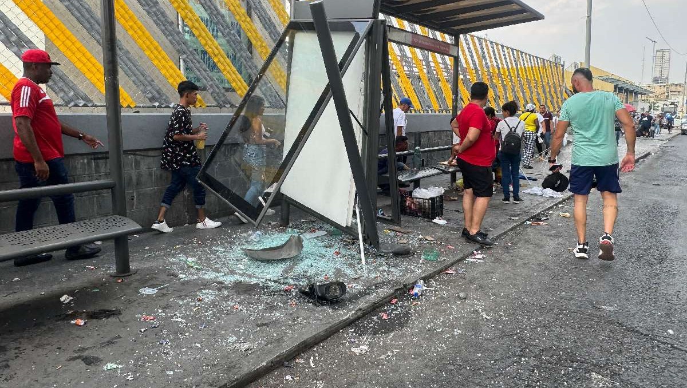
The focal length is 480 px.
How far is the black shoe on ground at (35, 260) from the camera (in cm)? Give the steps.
Opposite edges: (13, 263), (52, 255)
Actual span ≈ 38.2 cm
Span in the image = √((52 − 13)² + (263 − 255)²) = 40 px
Distance from the camera = focal length × actual span / span in the image = 480 × 38.2 / 40 = 458.4 cm
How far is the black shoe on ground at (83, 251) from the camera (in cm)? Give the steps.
Opposite edges: (65, 253), (101, 249)
Actual span ≈ 36.6 cm
Span in the image = √((101 − 65)² + (253 − 249)²) = 36 px
Distance from the camera = focal length × actual span / span in the image = 480 × 36.6 / 36 = 488.0 cm
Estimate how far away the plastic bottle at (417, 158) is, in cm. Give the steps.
Opposite edges: (416, 146), (418, 168)
Actual span ≈ 38.9 cm
Span in the image = √((418 − 416)² + (168 − 146)²) = 22 px
Distance from the camera = focal length × actual span / span in the image = 480 × 38.9 / 22 = 848.7 cm
